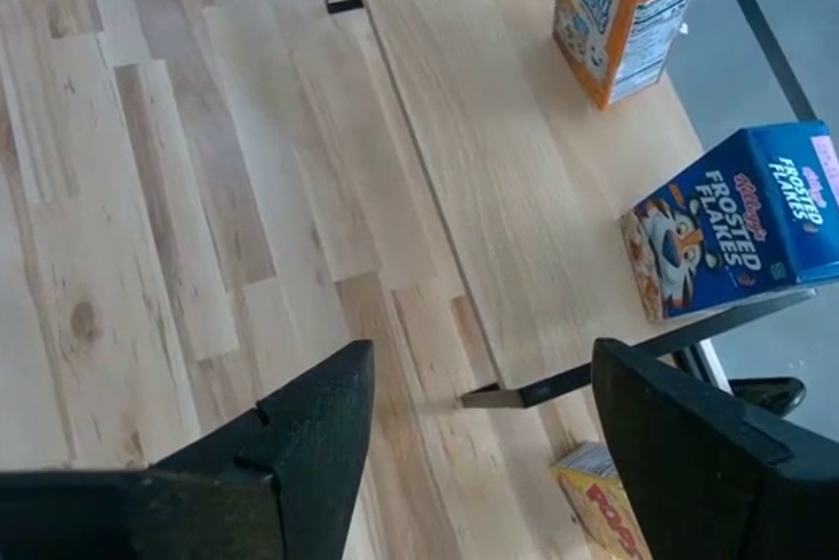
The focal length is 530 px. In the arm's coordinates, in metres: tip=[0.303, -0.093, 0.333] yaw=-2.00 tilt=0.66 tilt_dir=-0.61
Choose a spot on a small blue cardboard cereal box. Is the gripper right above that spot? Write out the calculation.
Small blue cardboard cereal box: at (747, 231)
Where the gripper would land: (396, 408)
Error right in the image: about 0.145 m
Error up in the image: about 0.073 m
Image right, in the arm's axes = (cos(yaw), sin(yaw)) = (cos(-2.00), sin(-2.00)) = (-0.416, -0.909)
Image up, in the arm's axes = (-sin(yaw), cos(yaw)) = (0.909, -0.416)
Move = error right * image right + error up * image up = 0.145 * (-0.416, -0.909) + 0.073 * (0.909, -0.416) = (0.006, -0.162) m
Target = tip + move = (0.303, -0.093) + (0.006, -0.162) = (0.309, -0.255) m
Distance to move = sqrt(0.006^2 + (-0.162)^2) = 0.162 m
Lined up (within 0.02 m)? 0.162 >= 0.02, so no
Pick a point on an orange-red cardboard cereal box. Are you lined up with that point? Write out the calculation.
Orange-red cardboard cereal box: at (618, 13)
Where the gripper would land: (396, 408)
Error right in the image: about 0.100 m
Error up in the image: about 0.200 m
Image right, in the arm's axes = (cos(yaw), sin(yaw)) = (cos(-2.00), sin(-2.00)) = (-0.416, -0.909)
Image up, in the arm's axes = (-sin(yaw), cos(yaw)) = (0.909, -0.416)
Move = error right * image right + error up * image up = 0.100 * (-0.416, -0.909) + 0.200 * (0.909, -0.416) = (0.140, -0.174) m
Target = tip + move = (0.303, -0.093) + (0.140, -0.174) = (0.443, -0.267) m
Distance to move = sqrt(0.140^2 + (-0.174)^2) = 0.223 m
Lined up (within 0.02 m)? 0.223 >= 0.02, so no
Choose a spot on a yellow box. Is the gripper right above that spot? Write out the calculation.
Yellow box: at (583, 472)
Where the gripper would land: (396, 408)
Error right in the image: about 0.134 m
Error up in the image: about -0.046 m
Image right, in the arm's axes = (cos(yaw), sin(yaw)) = (cos(-2.00), sin(-2.00)) = (-0.416, -0.909)
Image up, in the arm's axes = (-sin(yaw), cos(yaw)) = (0.909, -0.416)
Move = error right * image right + error up * image up = 0.134 * (-0.416, -0.909) + (-0.046) * (0.909, -0.416) = (-0.098, -0.103) m
Target = tip + move = (0.303, -0.093) + (-0.098, -0.103) = (0.205, -0.196) m
Distance to move = sqrt((-0.098)^2 + (-0.103)^2) = 0.142 m
Lined up (within 0.02 m)? 0.142 >= 0.02, so no
